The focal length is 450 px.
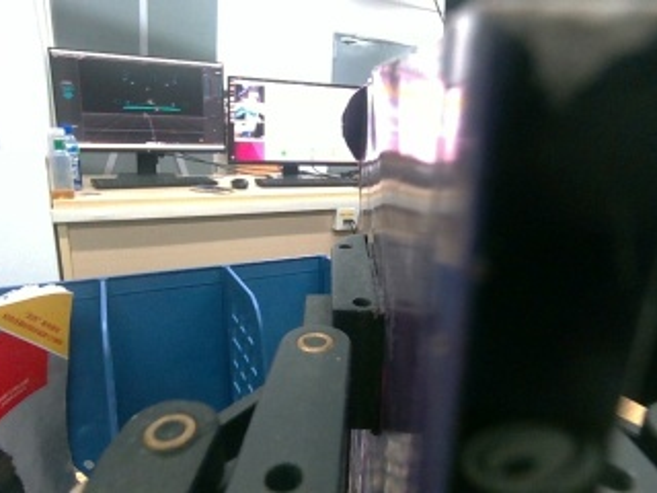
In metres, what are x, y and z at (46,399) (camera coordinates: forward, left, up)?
(0.274, 0.173, -0.094)

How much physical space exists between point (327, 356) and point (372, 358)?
17mm

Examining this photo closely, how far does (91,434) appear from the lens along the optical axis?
31.2cm

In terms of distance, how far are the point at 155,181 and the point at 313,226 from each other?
0.62 meters

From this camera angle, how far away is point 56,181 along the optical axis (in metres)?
1.31

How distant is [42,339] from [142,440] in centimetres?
24.8

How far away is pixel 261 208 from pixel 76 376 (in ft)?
4.16

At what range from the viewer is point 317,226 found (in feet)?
5.47

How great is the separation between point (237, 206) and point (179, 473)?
1487 mm

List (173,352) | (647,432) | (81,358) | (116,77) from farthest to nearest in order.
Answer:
(116,77) → (173,352) → (81,358) → (647,432)

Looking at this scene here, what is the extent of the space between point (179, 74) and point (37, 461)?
1678mm

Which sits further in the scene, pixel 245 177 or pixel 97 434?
pixel 245 177

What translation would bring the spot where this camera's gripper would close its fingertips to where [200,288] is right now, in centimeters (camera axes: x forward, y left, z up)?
(21.4, 10.6, -2.4)

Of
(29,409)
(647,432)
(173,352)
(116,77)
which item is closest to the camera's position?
(647,432)

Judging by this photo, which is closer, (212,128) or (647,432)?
(647,432)

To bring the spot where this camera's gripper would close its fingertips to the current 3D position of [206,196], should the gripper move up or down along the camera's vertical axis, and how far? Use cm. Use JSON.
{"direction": "up", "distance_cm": 17.9}

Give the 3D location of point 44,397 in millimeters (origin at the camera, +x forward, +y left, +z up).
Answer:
(272, 173, -92)

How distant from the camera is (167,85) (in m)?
1.69

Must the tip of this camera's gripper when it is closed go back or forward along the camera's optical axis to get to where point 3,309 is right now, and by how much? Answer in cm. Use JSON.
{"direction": "forward", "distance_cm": 12.1}

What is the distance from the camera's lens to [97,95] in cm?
160.9

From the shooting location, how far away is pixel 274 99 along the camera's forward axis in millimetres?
1834

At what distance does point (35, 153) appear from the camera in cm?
122.2

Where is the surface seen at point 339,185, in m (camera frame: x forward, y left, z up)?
(1.839, -0.048, 0.251)

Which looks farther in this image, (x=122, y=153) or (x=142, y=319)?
(x=122, y=153)

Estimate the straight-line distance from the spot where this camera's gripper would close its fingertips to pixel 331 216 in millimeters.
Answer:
1574

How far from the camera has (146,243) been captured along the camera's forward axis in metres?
1.44

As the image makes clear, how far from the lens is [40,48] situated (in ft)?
3.95
